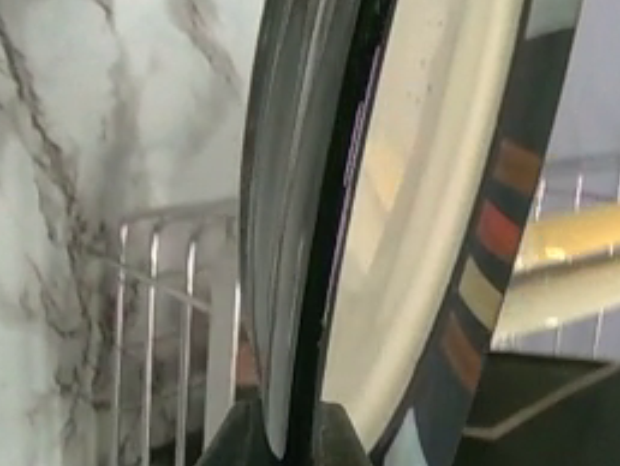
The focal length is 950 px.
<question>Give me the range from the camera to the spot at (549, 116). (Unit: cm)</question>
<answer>27.6</answer>
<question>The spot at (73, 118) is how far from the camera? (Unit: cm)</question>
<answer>39.9</answer>
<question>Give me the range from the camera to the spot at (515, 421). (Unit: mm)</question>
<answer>356</answer>
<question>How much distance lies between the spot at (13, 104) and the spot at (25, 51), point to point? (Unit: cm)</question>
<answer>2.1</answer>
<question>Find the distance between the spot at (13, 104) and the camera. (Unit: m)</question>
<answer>0.377</answer>
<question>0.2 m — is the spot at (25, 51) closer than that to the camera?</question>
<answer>No.</answer>
